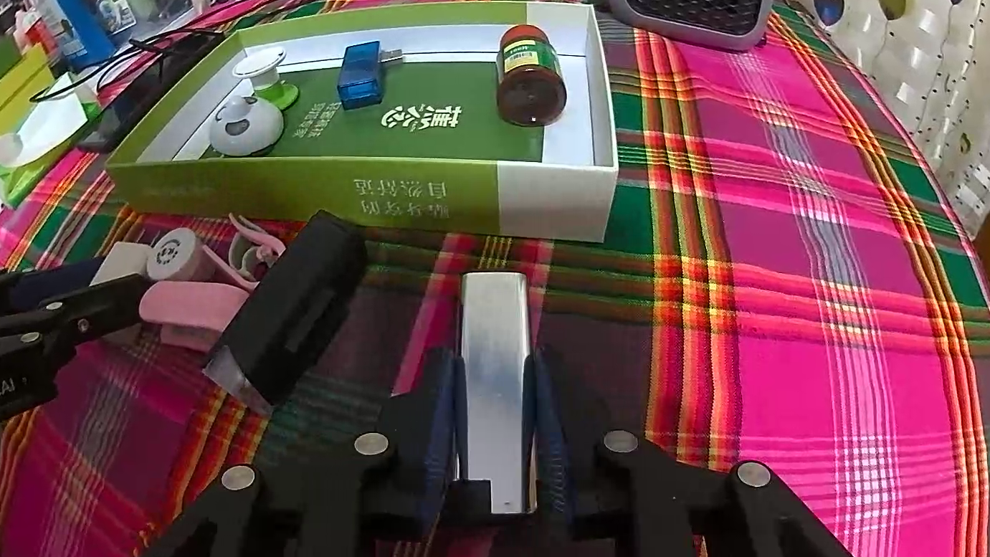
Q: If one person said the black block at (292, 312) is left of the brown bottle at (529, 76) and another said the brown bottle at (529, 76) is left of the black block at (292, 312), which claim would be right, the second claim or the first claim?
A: The first claim.
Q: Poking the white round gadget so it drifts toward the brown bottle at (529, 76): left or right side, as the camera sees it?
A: Left.
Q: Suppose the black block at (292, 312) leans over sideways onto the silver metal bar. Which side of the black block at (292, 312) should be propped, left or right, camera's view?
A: Right.
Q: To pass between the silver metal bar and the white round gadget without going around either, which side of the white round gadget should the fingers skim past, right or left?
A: Right.
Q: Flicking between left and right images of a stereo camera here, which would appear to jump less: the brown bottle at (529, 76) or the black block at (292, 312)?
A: The brown bottle.
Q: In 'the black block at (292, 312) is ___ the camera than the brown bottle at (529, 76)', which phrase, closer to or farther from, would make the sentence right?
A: Closer to.
